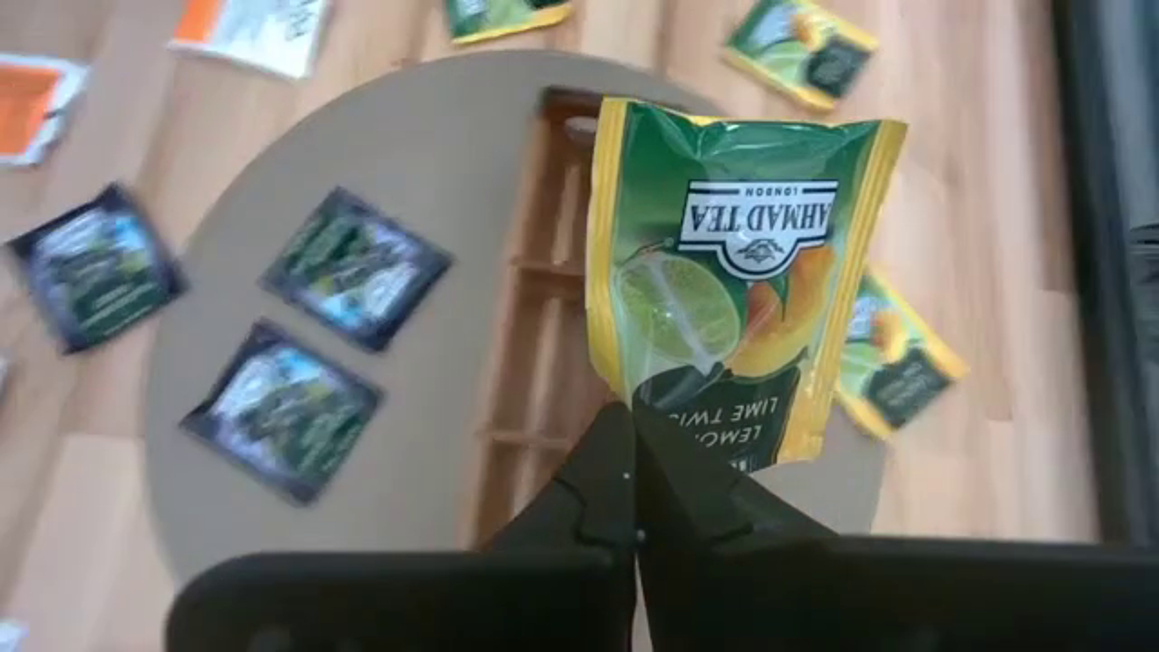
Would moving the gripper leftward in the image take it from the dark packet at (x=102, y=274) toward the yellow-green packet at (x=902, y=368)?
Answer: No
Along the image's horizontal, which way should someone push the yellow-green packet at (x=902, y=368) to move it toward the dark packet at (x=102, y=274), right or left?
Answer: Left
